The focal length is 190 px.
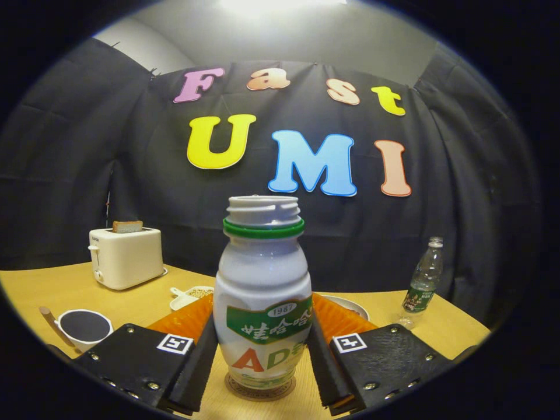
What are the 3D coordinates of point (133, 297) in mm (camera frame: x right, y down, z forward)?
(-341, 235, 303)

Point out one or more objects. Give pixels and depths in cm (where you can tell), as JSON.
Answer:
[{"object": "round brown coaster", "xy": [260, 393]}, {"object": "white plate", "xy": [353, 304], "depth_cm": 36.8}, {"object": "clear water bottle", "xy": [424, 280]}, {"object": "cup", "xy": [84, 328]}, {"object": "wooden stick", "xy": [51, 321]}, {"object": "white juice bottle", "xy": [262, 280], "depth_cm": 7.9}]

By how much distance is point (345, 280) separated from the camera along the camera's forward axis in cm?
67.3

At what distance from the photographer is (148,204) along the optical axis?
730 mm

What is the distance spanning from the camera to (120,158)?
30.70 inches

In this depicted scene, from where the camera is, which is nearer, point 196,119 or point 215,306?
point 215,306

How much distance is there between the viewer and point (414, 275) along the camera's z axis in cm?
28.0

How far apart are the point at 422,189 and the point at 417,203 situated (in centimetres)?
8.6

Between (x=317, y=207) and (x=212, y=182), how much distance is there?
0.42m

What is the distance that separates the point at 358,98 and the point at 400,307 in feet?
3.37

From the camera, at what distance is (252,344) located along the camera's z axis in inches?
3.05

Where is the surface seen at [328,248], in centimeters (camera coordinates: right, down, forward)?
(18.4, 16.2, 68.8)

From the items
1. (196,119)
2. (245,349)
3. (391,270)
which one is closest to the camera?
(245,349)

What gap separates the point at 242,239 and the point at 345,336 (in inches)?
2.91

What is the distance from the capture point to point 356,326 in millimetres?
83

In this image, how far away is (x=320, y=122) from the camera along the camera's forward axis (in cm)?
73.9

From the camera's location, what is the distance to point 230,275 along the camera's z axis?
8.3 centimetres

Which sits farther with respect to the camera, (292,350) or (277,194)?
(277,194)
